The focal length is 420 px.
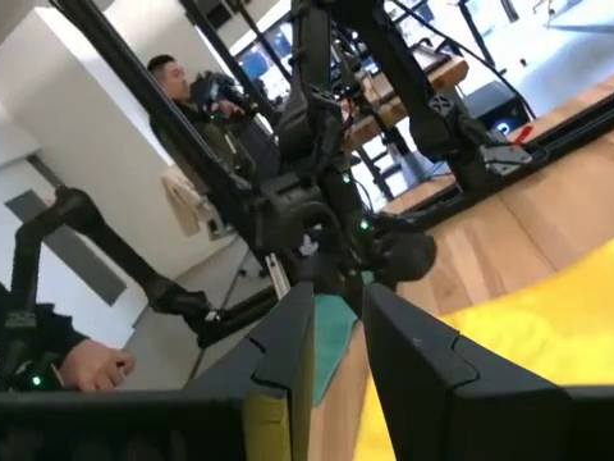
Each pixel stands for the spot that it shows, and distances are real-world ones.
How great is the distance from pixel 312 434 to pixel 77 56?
442.5 centimetres

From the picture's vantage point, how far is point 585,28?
138.34 inches

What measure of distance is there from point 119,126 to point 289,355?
4.497m

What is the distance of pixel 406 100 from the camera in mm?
613

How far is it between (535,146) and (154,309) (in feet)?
2.465

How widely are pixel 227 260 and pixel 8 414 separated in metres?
4.362

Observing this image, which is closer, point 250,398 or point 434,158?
point 250,398

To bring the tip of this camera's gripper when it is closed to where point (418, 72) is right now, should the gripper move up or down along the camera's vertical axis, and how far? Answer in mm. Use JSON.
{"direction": "up", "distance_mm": 246}

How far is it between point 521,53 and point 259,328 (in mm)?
4699

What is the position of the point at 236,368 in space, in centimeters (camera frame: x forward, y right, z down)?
(6.3, -1.1, 2.1)

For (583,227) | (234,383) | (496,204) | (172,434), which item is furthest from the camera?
(496,204)

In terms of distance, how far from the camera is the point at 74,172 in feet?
13.917

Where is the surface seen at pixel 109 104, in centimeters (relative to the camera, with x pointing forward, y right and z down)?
(397.8, -190.0, -121.1)

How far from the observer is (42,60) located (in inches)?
152.84

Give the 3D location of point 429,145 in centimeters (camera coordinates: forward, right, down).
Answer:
(64.2, 18.9, -13.2)

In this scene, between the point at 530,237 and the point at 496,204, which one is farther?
the point at 496,204

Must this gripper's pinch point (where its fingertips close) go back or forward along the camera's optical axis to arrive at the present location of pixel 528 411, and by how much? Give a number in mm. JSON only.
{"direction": "back", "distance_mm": 65}

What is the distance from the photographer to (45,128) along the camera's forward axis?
4102 millimetres

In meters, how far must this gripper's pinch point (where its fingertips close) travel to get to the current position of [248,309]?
0.787

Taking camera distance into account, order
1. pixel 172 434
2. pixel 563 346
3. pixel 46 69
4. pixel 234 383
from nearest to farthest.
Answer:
pixel 172 434
pixel 234 383
pixel 563 346
pixel 46 69

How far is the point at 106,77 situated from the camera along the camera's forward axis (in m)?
3.987

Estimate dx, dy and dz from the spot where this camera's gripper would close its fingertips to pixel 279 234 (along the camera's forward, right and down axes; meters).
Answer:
(0.341, -0.041, -0.013)

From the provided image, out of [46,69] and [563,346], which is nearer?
[563,346]

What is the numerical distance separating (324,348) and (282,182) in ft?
0.896

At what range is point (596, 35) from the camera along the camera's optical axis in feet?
10.532

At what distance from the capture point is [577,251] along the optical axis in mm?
470

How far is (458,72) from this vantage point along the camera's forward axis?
5.109 feet
